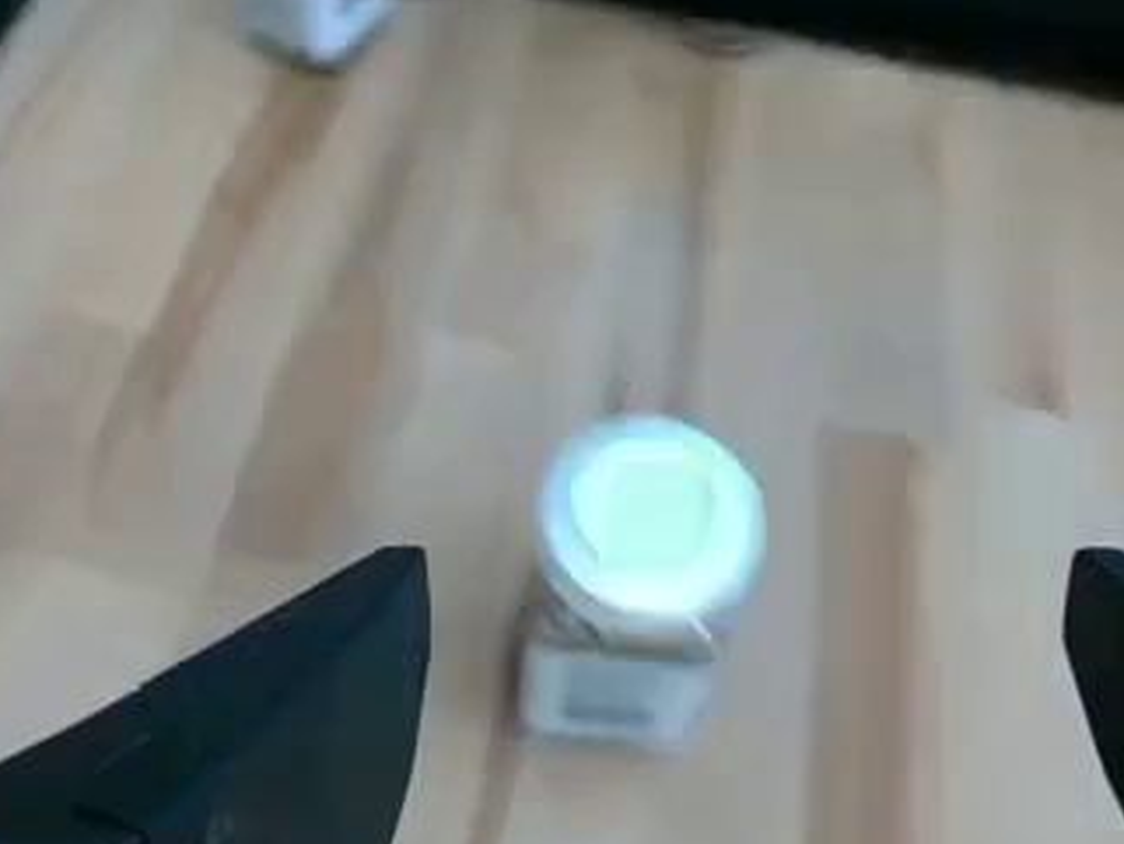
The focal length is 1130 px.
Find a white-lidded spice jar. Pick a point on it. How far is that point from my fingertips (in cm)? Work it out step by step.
Where the fingertips would meet: pixel (759, 596), depth: about 10.9 cm
White-lidded spice jar: pixel (653, 513), depth: about 23.2 cm
Ahead = object depth - fingertip depth = 23.2 - 10.9 = 12.3 cm
Right of the fingertips: about -1.0 cm
Down from the fingertips: about 0.4 cm
Straight-line distance = sqrt(ahead^2 + right^2 + down^2) = sqrt(12.3^2 + (-1.0)^2 + 0.4^2) = 12.3 cm
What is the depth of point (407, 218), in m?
0.40
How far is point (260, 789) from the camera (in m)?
0.07
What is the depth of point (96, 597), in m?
0.32
